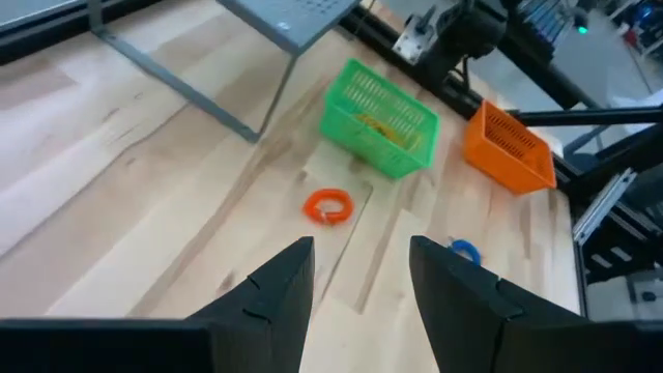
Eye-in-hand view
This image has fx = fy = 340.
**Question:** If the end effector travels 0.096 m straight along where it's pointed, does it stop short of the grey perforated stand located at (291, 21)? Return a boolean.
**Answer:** true

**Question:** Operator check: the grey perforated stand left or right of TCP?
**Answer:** left

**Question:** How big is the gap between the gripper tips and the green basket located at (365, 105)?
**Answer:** 0.393 m

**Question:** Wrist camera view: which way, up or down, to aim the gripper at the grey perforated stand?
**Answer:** up

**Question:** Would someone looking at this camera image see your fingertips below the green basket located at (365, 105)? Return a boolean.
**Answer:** true

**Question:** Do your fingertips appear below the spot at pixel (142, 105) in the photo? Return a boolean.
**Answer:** true

